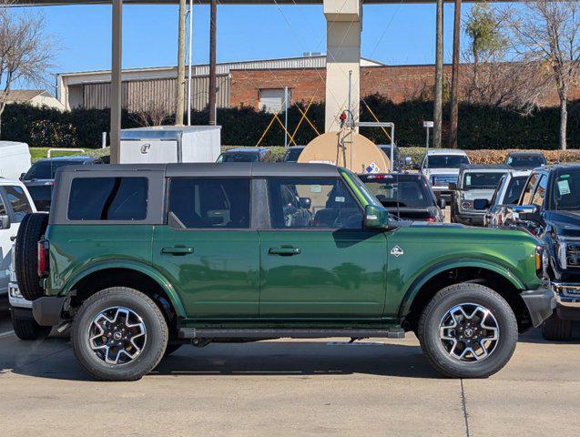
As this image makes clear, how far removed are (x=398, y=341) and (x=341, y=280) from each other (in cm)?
260

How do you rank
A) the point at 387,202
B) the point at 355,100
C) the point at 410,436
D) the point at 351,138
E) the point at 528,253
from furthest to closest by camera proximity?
the point at 355,100 → the point at 351,138 → the point at 387,202 → the point at 528,253 → the point at 410,436

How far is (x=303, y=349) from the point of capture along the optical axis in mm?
10734

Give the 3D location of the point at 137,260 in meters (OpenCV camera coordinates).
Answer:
(-1.36, 0.38, 8.85)

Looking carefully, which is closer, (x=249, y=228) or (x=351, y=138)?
(x=249, y=228)

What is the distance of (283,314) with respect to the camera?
8836mm

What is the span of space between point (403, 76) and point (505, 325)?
4978 centimetres

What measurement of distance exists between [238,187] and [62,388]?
2.37 m

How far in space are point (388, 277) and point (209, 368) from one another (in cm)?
215

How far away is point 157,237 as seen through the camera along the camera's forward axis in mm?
8891

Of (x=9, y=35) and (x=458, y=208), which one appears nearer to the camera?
(x=458, y=208)

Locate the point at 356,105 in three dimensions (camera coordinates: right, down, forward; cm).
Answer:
(214, -365, 3203)

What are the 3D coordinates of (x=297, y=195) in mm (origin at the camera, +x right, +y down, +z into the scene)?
(67, -213, 9148)

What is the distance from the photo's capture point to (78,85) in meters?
70.5

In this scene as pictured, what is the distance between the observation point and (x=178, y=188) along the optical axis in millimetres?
9078

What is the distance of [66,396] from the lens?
27.6 feet

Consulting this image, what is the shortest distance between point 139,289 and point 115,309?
344mm

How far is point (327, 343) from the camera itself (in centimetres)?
1108

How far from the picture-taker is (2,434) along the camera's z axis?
7.17 m

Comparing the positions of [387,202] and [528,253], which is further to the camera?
[387,202]

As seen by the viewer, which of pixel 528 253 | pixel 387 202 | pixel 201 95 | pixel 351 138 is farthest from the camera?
pixel 201 95

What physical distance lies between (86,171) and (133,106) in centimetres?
5284

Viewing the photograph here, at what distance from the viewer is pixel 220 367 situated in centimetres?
980
